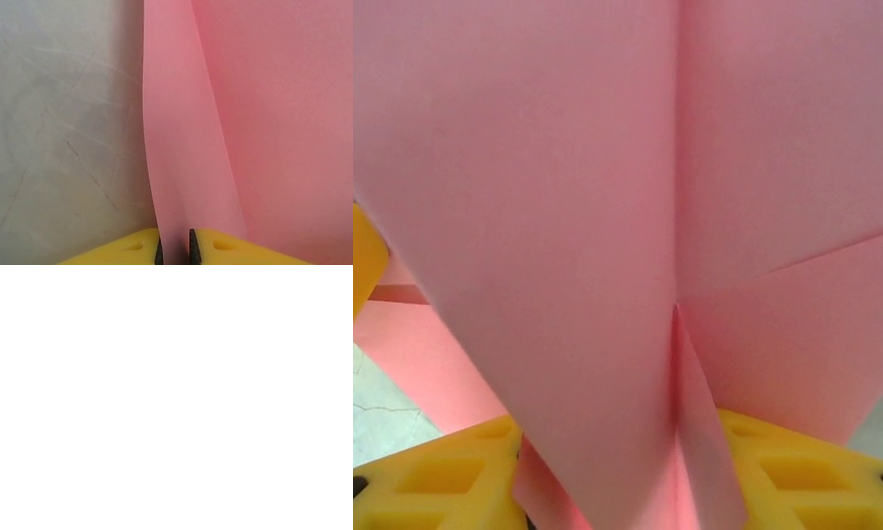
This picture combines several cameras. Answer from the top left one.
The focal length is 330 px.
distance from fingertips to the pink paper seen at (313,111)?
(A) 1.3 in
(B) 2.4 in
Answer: (B)
